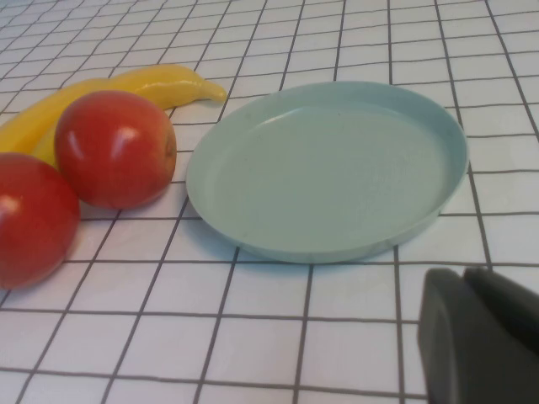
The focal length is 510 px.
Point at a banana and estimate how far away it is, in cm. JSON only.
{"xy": [168, 82], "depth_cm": 45.0}
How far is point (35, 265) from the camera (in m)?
0.303
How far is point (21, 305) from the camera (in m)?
0.327
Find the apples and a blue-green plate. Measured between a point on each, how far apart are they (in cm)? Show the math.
Apples: pixel (29, 218), depth ≈ 29.4 cm
Blue-green plate: pixel (329, 168), depth ≈ 36.9 cm
Gap across the image ≈ 18.4 cm
Depth gap = 36.9 − 29.4 = 7.5 cm
Total distance = √(gap across the image² + depth gap²) = √(18.4² + 7.5²) = 19.9 cm
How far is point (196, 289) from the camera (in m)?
0.310
